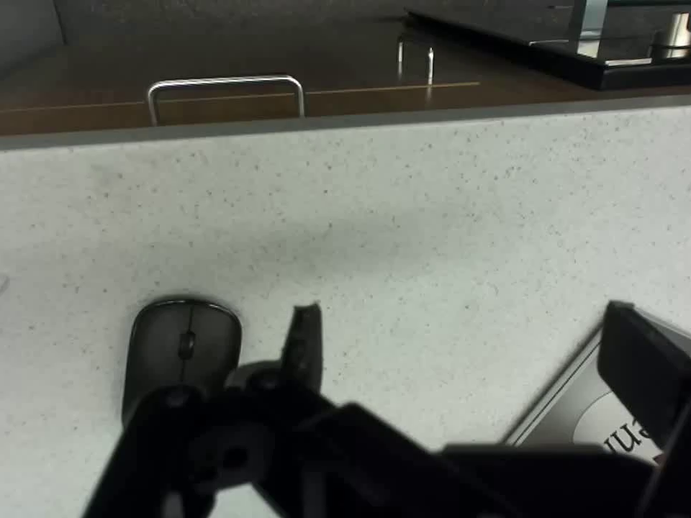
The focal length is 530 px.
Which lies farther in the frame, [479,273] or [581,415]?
[581,415]

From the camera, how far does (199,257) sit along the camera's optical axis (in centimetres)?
30.3

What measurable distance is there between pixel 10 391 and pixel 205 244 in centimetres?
15.1

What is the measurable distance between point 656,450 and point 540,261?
0.493ft

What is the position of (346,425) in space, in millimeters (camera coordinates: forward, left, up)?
(93, 0, -30)

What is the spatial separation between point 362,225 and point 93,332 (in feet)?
0.558

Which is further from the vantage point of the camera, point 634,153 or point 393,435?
point 634,153

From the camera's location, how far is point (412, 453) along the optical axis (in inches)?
3.40

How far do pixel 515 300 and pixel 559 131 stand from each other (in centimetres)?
11.8

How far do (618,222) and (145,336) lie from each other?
308 millimetres

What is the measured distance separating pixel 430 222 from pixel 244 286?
0.119m

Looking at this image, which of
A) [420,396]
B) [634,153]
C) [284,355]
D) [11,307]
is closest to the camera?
[284,355]

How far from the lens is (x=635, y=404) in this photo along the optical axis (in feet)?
0.455

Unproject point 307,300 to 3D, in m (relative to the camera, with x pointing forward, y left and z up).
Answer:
(0.331, 0.024, -0.026)

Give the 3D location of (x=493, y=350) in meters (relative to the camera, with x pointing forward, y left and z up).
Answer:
(0.384, -0.108, -0.067)

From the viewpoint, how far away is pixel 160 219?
0.946 feet

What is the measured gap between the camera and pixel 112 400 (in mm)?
340

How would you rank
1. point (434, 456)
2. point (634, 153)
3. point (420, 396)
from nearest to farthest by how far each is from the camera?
point (434, 456), point (634, 153), point (420, 396)

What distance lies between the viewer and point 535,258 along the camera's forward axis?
0.351 m

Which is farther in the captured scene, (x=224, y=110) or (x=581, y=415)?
(x=581, y=415)

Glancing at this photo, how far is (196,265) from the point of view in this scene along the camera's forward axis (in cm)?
30.5

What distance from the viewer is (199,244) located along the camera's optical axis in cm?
30.0

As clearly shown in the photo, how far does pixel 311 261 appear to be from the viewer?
319 mm
